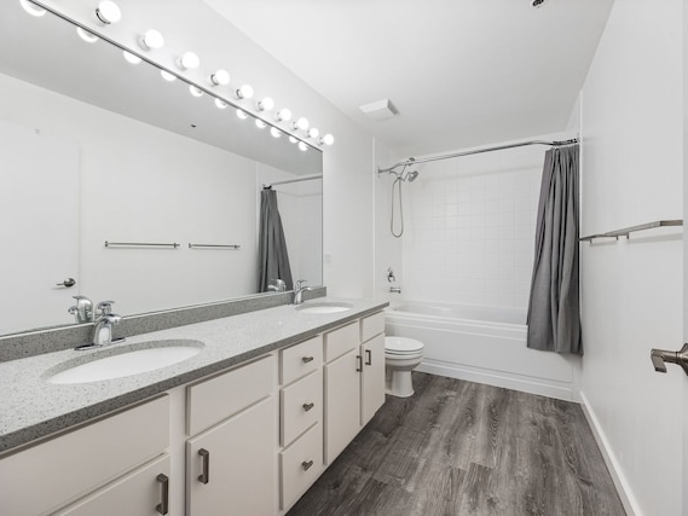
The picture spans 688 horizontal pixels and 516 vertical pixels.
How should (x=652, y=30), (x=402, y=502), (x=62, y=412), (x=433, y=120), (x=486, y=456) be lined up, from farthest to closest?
(x=433, y=120)
(x=486, y=456)
(x=402, y=502)
(x=652, y=30)
(x=62, y=412)

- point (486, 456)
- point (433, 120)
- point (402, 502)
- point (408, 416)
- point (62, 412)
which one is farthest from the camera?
point (433, 120)

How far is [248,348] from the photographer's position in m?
1.07

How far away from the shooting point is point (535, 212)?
3.14m

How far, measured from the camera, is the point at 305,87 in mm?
2207

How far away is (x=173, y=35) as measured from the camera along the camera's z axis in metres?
1.40

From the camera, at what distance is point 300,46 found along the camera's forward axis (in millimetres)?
1827

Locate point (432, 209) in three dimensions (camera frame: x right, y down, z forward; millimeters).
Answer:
(1102, -602, 3722)

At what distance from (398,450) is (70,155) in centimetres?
207

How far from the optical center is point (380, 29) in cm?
166

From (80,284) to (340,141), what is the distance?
2040 mm

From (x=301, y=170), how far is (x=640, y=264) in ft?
6.21

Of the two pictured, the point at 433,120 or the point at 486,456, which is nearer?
the point at 486,456

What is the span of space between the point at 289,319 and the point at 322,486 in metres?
0.83

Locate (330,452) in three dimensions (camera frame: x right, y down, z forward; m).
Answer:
(-0.06, 0.97, 1.51)

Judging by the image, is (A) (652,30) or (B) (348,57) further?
(B) (348,57)

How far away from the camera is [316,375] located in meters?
1.42

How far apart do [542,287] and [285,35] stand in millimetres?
2587

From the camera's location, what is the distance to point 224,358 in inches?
38.3

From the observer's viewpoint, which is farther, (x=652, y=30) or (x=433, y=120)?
(x=433, y=120)

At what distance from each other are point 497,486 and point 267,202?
1.97m

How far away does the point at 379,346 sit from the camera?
201cm

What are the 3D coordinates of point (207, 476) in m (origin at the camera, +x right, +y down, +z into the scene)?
(-0.40, 0.65, 0.91)
